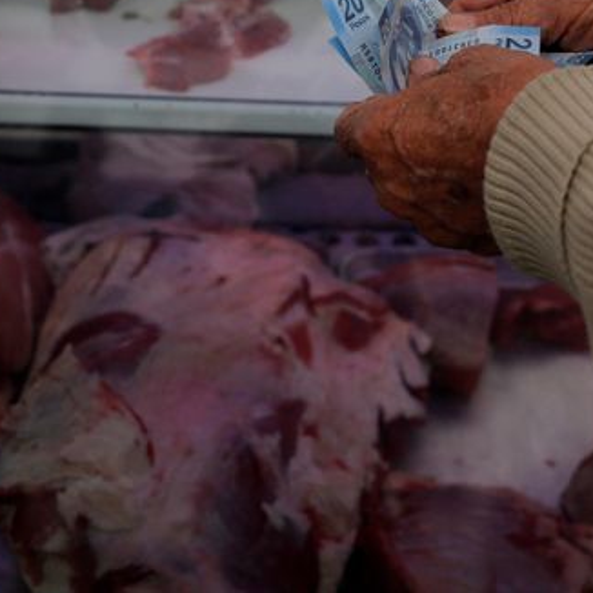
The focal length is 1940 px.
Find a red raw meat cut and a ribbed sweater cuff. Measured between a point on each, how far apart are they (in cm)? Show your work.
Red raw meat cut: at (199, 417), depth ~ 126.4 cm
Ribbed sweater cuff: at (550, 159), depth ~ 89.6 cm
Gap in the image plane ~ 27.3 cm
Depth gap = 126.4 - 89.6 = 36.8 cm
Distance = sqrt(gap in the image plane**2 + depth gap**2) = sqrt(27.3**2 + 36.8**2) = 45.8 cm
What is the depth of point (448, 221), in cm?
100.4
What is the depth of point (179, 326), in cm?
131.8
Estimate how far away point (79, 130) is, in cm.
138.6
